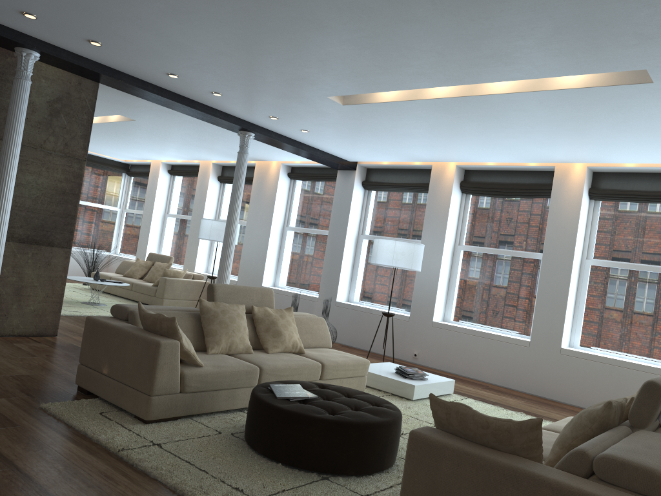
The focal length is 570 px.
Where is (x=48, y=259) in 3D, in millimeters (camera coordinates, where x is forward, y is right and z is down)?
(6256, -3086, 123)

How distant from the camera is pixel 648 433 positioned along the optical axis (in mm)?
2778

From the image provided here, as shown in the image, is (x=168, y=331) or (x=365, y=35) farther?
(x=365, y=35)

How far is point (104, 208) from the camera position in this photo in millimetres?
14238

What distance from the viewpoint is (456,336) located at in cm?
814

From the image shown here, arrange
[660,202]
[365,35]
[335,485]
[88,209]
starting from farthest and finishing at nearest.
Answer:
[88,209] → [660,202] → [365,35] → [335,485]

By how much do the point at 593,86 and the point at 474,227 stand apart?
409cm

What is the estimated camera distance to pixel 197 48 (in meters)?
5.11

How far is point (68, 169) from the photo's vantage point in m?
6.33

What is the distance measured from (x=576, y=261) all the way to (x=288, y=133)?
13.8 ft

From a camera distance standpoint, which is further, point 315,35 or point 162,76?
point 162,76

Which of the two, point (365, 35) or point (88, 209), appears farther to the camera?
point (88, 209)

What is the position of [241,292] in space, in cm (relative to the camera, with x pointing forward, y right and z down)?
(535, -83, 42)

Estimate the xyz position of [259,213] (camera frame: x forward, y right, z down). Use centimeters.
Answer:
(1096, -135, -66)

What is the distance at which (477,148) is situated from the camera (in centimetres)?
720

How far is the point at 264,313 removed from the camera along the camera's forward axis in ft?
17.6

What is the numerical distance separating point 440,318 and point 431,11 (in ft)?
18.3

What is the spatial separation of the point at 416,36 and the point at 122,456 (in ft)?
11.1

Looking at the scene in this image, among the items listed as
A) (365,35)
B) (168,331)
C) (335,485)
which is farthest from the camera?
(365,35)

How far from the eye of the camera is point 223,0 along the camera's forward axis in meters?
4.04

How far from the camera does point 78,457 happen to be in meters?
3.18

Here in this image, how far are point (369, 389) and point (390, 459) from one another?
2.40m

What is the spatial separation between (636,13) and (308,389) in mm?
3191
